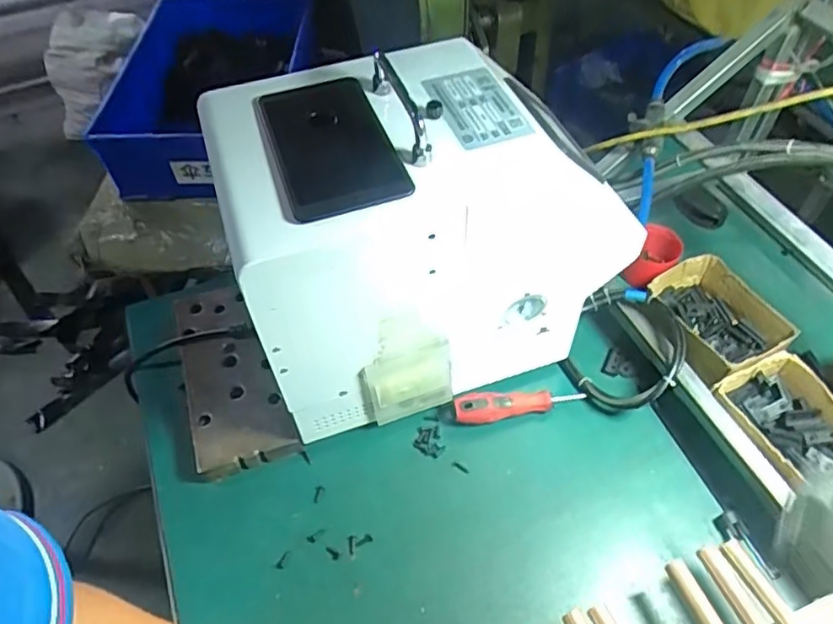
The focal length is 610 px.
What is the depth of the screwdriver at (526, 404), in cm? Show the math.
Opposite edges: (453, 401), (586, 398)
Actual size across the view ≈ 13.8 cm
Apparent size = sqrt((586 - 453)^2 + (401 - 398)^2) = 133 px
Distance from the camera = focal length * actual size / apparent size = 610 * 13.8 / 133 = 63.3 cm
